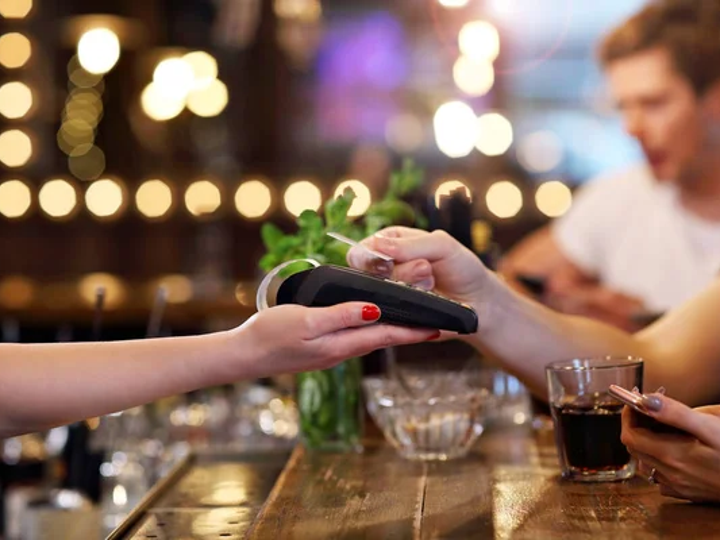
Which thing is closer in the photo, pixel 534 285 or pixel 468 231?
pixel 468 231

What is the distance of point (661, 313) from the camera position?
2.35m

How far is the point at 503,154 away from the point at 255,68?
67.9 inches

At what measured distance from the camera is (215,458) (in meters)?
1.88

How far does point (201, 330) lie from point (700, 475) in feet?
12.7

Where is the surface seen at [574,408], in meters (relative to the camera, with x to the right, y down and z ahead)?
(0.25, 0.16, 1.37)

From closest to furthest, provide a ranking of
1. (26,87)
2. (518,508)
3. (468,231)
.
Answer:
(518,508), (468,231), (26,87)

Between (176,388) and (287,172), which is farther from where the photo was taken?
(287,172)

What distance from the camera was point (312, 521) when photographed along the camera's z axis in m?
1.21

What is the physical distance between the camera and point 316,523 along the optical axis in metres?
1.21

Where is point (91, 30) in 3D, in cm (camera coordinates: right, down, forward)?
(-136, -122, 602)

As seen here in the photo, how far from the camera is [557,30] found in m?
7.87

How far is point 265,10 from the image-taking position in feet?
25.8

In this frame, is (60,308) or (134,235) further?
(134,235)

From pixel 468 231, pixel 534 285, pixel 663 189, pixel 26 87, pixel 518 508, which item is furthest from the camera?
pixel 26 87

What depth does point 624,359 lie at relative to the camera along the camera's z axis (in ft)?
4.62

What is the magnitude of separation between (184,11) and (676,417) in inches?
278

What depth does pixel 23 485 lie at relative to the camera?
230cm

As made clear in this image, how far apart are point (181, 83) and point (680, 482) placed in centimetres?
546

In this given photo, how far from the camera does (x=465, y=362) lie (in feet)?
6.59

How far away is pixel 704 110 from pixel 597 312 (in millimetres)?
824

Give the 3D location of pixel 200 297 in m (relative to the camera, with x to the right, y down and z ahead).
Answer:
(-0.64, 0.11, 4.73)

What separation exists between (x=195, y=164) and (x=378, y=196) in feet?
5.55
